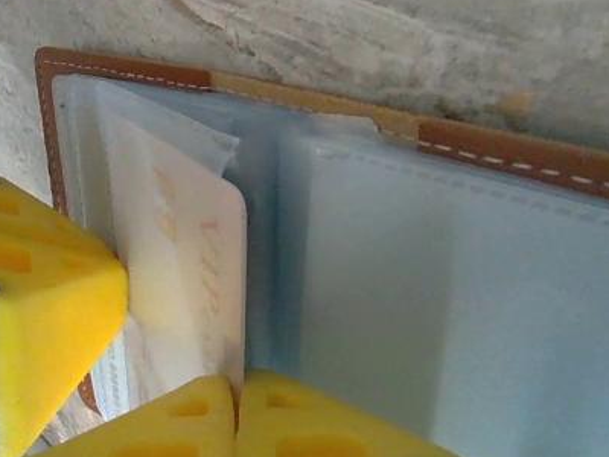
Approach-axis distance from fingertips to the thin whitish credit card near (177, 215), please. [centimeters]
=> 1.9
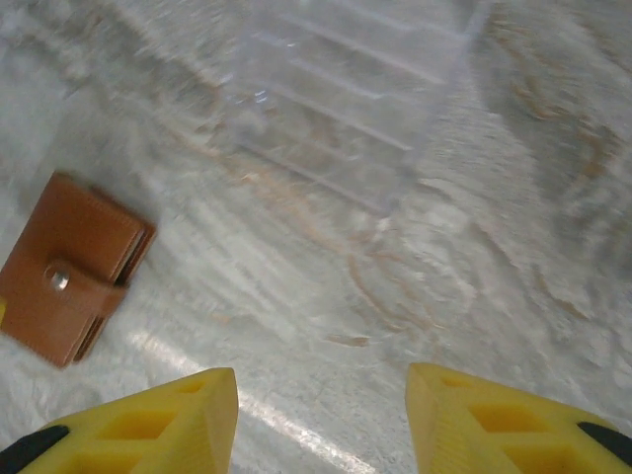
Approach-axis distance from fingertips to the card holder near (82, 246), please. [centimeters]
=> 13.7
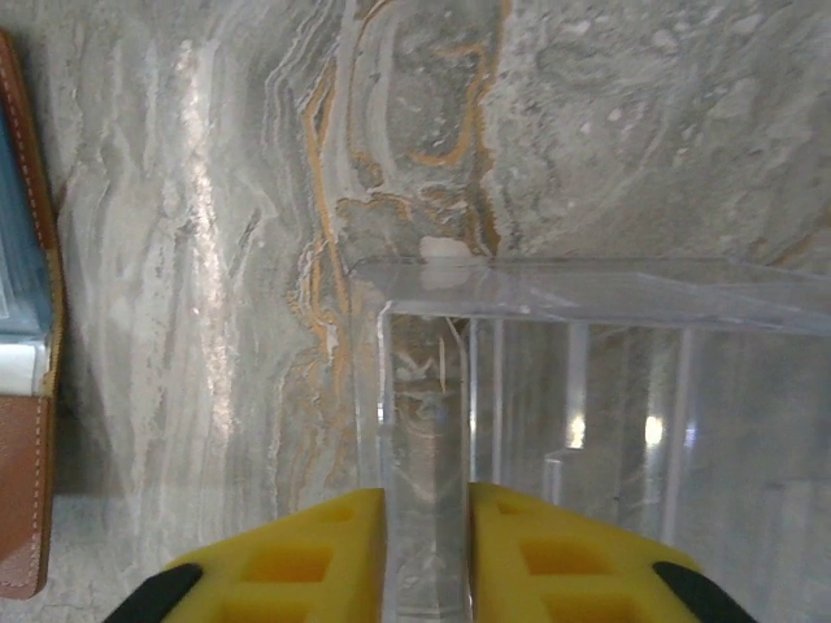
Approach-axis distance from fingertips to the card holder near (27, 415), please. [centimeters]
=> 4.9
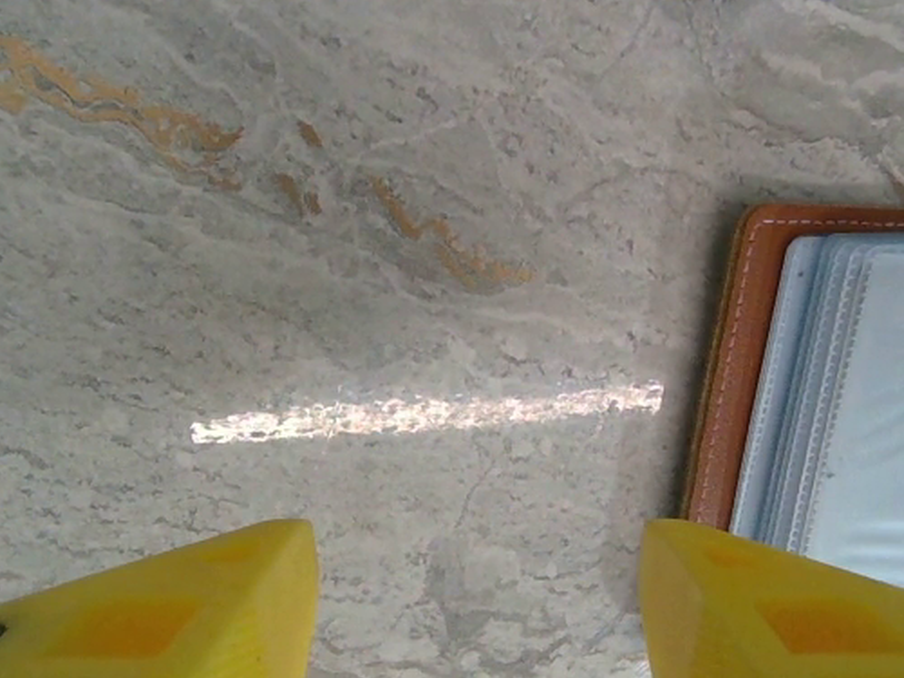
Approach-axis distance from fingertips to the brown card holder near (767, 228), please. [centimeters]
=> 5.2
